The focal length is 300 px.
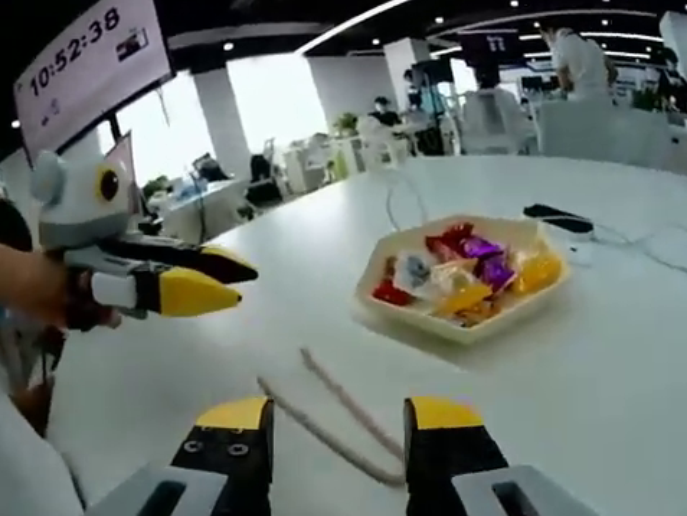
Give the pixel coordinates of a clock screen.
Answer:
(90, 52)

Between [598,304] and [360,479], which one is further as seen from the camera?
[598,304]

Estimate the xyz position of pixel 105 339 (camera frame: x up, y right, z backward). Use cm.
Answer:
(-13.0, -37.8, -36.4)

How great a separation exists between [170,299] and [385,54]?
7171mm

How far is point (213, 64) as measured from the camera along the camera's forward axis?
13.216 feet

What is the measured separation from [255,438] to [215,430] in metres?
0.013

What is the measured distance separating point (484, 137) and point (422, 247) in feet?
6.032

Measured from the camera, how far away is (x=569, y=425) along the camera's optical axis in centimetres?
12.6

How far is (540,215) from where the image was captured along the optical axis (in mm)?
365

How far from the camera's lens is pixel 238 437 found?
0.075m

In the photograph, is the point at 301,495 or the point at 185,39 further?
the point at 185,39

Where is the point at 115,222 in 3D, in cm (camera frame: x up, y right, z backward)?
(2.9, -18.3, -19.5)

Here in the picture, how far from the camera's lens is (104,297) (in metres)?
0.148

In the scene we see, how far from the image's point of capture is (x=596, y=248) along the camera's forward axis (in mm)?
274

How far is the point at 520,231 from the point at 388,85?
6919 millimetres

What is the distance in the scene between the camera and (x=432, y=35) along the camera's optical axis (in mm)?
4938

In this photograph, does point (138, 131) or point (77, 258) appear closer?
point (77, 258)

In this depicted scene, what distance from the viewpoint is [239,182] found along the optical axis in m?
2.193
